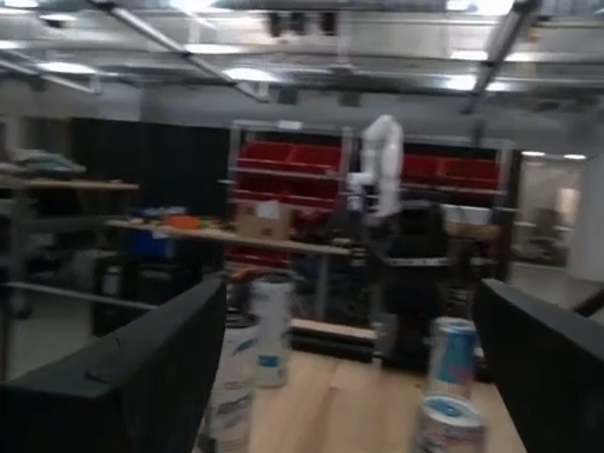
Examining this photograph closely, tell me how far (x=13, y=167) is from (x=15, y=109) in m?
1.858

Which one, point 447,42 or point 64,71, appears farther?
point 64,71

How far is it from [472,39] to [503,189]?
56.32 inches

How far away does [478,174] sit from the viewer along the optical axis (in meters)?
4.303

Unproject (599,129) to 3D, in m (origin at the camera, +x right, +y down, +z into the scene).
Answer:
(3.038, -0.996, 4.422)

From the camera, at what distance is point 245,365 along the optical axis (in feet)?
1.370

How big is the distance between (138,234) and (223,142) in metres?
1.667

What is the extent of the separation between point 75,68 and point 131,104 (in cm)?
71.9

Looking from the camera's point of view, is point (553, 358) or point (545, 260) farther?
point (545, 260)

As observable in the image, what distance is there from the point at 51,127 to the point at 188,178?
1617mm

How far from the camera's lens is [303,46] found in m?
4.345

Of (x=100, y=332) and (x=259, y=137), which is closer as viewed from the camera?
(x=100, y=332)

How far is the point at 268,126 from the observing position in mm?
5027

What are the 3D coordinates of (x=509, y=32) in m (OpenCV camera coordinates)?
(1.658, -1.551, 3.487)

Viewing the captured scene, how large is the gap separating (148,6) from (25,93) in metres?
2.134

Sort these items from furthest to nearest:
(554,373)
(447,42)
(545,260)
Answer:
1. (545,260)
2. (447,42)
3. (554,373)

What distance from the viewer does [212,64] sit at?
4.873 metres

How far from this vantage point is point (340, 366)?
2.422ft

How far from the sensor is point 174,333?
74 millimetres

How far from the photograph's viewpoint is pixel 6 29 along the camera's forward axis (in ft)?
15.186

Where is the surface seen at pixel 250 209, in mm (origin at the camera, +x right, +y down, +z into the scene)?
(-363, -125, 3244)

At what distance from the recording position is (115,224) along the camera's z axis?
11.333ft

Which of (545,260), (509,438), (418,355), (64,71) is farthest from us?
(64,71)
